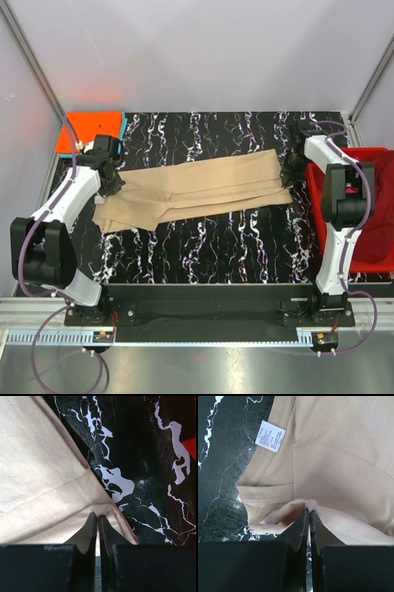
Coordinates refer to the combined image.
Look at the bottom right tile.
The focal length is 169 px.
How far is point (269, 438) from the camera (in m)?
0.216
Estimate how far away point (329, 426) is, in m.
0.209
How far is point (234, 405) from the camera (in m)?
0.209
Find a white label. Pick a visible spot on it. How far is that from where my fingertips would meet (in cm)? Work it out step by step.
Where the fingertips would meet: pixel (310, 515), depth ≈ 14.9 cm
White label: pixel (270, 436), depth ≈ 21.5 cm
Ahead = object depth − fingertip depth = 21.5 − 14.9 = 6.6 cm
Right of the fingertips ≈ -5.1 cm
Down from the fingertips ≈ -9.2 cm
Distance = √(ahead² + right² + down²) = √(6.6² + (-5.1)² + (-9.2)²) = 12.4 cm
